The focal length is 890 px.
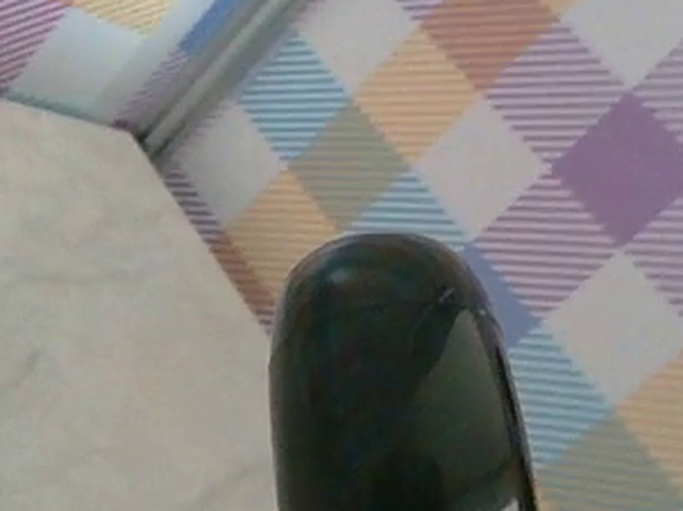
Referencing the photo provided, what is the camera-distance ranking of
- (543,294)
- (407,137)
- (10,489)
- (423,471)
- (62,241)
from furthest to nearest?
(407,137) → (543,294) → (62,241) → (10,489) → (423,471)

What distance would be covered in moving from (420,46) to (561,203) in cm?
18.9

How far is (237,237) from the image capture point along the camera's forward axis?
2.799 ft

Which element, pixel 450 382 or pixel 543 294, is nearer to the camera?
pixel 450 382

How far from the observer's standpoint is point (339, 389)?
0.214 ft

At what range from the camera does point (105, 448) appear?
1.647 feet

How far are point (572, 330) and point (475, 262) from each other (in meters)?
0.10

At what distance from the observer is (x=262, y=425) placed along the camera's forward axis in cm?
63.0

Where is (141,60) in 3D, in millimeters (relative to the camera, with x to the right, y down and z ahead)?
(-177, -175, 814)

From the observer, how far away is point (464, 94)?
2.467ft

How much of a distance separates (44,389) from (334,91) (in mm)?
412

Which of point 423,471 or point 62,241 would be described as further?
point 62,241

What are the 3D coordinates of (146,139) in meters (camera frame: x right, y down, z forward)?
(-0.185, -0.111, 0.872)

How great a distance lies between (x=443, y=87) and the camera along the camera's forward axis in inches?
29.99

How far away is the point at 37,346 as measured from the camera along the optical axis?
52.5 cm

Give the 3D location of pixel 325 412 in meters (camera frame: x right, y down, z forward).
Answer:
(-0.001, 0.011, 0.065)

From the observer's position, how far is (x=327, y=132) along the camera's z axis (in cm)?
81.4

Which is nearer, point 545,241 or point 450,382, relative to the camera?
point 450,382

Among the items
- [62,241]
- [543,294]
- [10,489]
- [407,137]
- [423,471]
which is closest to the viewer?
[423,471]

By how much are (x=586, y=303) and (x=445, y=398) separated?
654mm

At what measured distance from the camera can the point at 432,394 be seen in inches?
2.53

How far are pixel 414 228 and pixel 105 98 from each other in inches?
11.97

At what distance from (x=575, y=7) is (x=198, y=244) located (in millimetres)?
367
